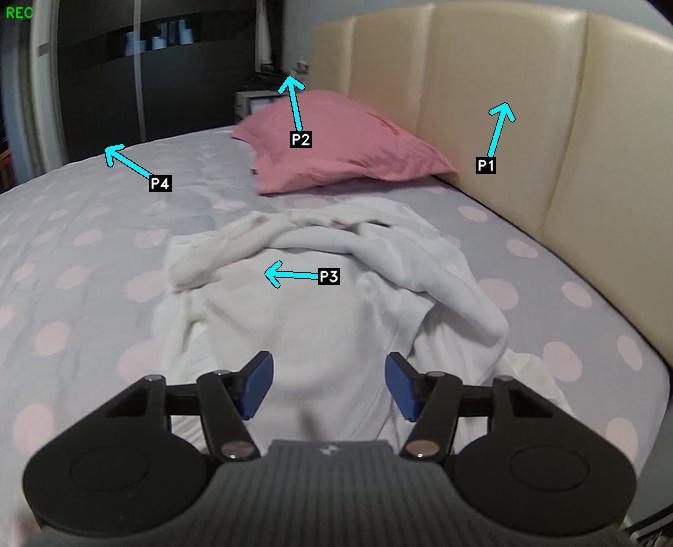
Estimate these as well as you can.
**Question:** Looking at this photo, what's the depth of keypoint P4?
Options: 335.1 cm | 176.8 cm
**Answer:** 176.8 cm

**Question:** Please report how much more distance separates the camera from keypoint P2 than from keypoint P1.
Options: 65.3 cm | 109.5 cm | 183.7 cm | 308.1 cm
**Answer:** 109.5 cm

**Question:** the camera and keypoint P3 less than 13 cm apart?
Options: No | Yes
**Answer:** No

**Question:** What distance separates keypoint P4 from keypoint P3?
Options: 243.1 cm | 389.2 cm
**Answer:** 243.1 cm

